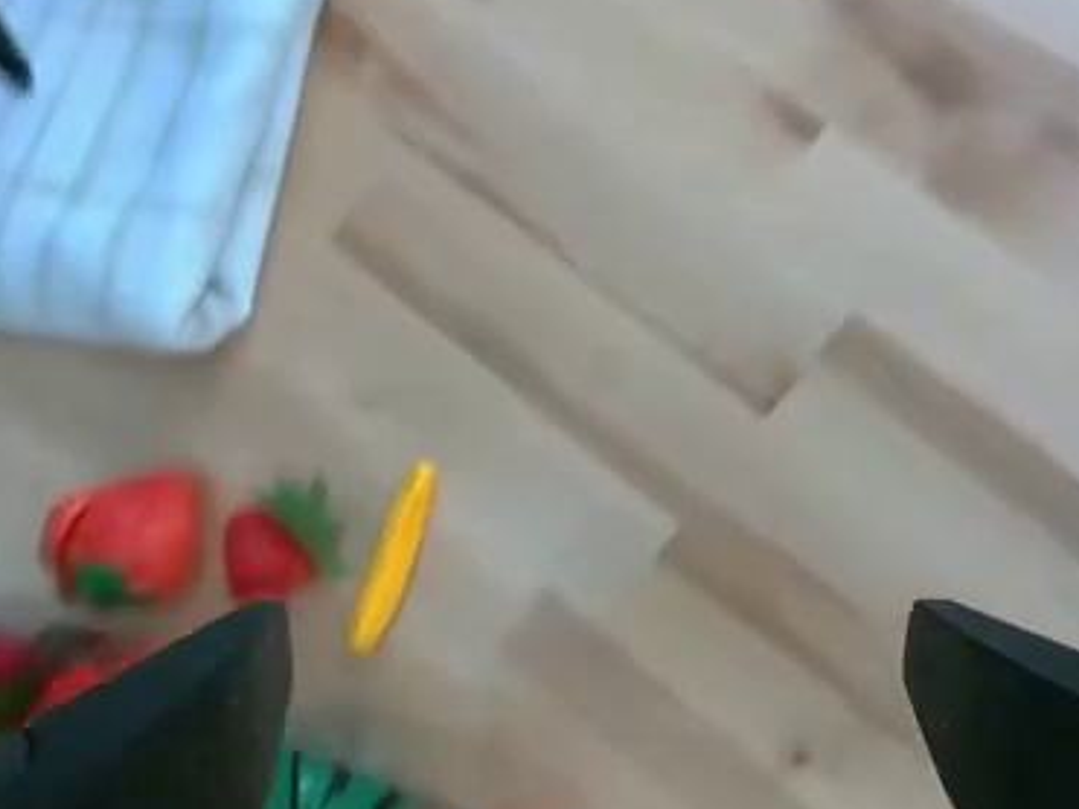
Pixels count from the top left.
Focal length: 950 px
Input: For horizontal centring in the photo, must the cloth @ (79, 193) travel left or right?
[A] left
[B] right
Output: [B]
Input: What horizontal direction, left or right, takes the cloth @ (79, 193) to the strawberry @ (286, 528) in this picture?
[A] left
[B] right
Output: [B]
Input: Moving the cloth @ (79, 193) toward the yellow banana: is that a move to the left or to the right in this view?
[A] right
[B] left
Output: [A]
